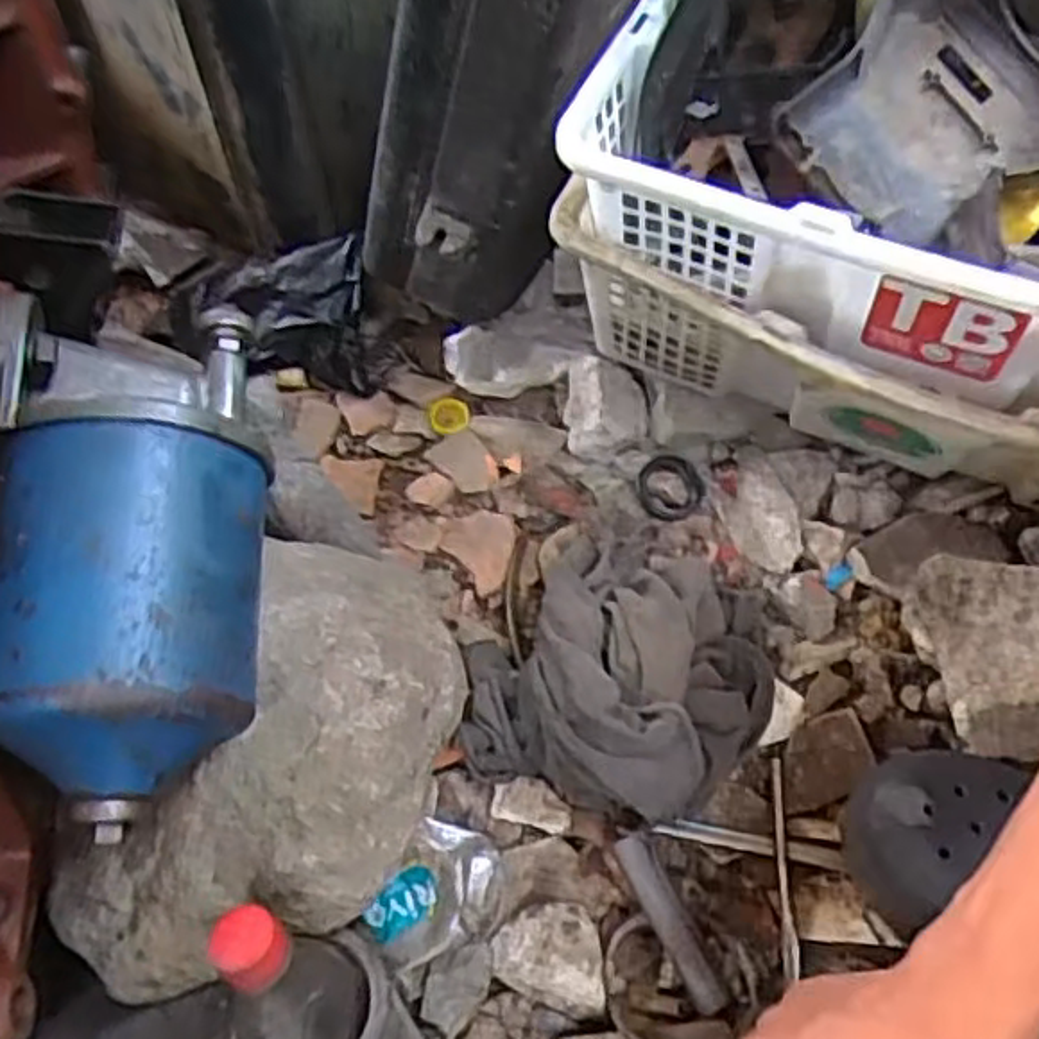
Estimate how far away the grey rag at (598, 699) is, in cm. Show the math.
Endpoints: (468, 681), (775, 681)
Physical size ≈ 19.7 cm
Size in pixels = 775 - 468 = 307 px
Focal length ≈ 1050 px
Distance from the camera = focal length * physical size / size in pixels = 1050 * 19.7 / 307 = 67.4 cm
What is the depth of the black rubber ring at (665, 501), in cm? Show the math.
Endpoints: (635, 488), (705, 488)
Physical size ≈ 5.3 cm
Size in pixels = 705 - 635 = 70 px
Distance from the camera = focal length * physical size / size in pixels = 1050 * 5.3 / 70 = 79.5 cm
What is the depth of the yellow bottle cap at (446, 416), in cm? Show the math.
Endpoints: (427, 415), (471, 415)
Physical size ≈ 3.6 cm
Size in pixels = 471 - 427 = 44 px
Distance from the camera = focal length * physical size / size in pixels = 1050 * 3.6 / 44 = 85.9 cm
